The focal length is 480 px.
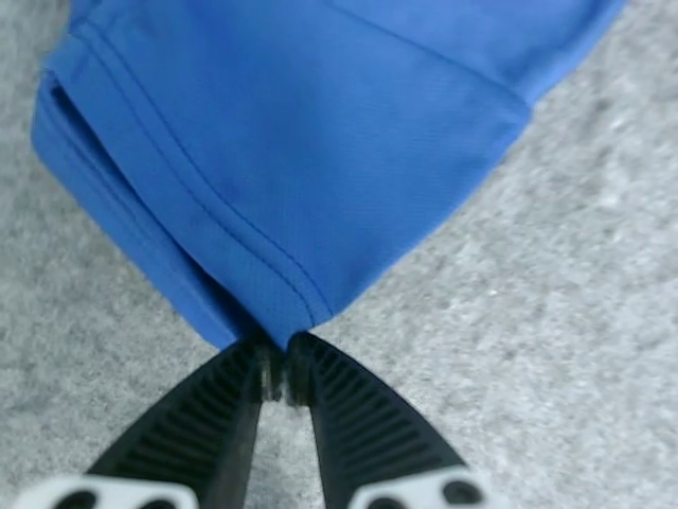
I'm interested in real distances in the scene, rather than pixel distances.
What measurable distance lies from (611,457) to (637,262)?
0.252 feet

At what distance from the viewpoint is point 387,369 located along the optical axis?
0.185 meters

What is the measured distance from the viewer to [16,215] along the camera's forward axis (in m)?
0.177

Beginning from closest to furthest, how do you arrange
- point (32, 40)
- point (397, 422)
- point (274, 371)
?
point (397, 422) → point (274, 371) → point (32, 40)

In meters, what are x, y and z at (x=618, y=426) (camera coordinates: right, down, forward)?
(0.111, 0.068, 0.188)

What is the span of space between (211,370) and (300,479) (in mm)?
103

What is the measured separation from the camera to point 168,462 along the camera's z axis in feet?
0.270

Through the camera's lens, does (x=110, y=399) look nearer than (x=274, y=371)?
No

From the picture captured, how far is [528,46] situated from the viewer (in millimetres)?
149

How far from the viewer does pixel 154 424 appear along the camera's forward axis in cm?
8.9

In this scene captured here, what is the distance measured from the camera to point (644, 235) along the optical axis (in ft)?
0.598

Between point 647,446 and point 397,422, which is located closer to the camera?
point 397,422

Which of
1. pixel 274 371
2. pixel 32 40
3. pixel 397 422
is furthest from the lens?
pixel 32 40

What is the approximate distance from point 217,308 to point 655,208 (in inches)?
6.43

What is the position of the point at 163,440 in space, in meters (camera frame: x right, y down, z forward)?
(-0.030, 0.034, 0.086)

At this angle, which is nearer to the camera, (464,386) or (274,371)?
(274,371)

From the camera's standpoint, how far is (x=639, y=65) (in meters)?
0.177

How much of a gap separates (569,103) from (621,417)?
0.122m

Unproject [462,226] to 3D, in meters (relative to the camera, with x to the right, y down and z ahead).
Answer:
(0.049, -0.009, 0.180)

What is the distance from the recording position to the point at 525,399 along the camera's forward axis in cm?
18.7

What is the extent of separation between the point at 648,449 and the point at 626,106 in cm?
13.2

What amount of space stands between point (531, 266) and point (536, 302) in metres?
0.014

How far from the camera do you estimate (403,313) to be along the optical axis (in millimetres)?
182
